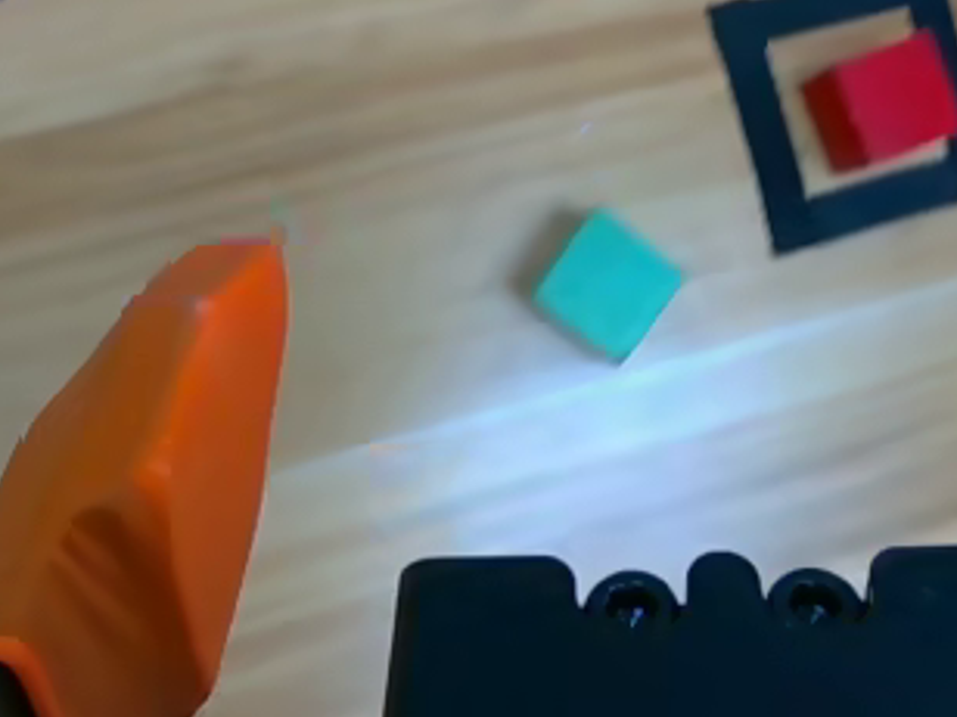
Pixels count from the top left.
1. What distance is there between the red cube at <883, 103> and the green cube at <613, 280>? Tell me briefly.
Around 12.0 cm.
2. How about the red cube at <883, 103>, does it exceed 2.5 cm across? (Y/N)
Y.
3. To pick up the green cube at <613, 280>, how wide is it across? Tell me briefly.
Close to 4.0 cm.
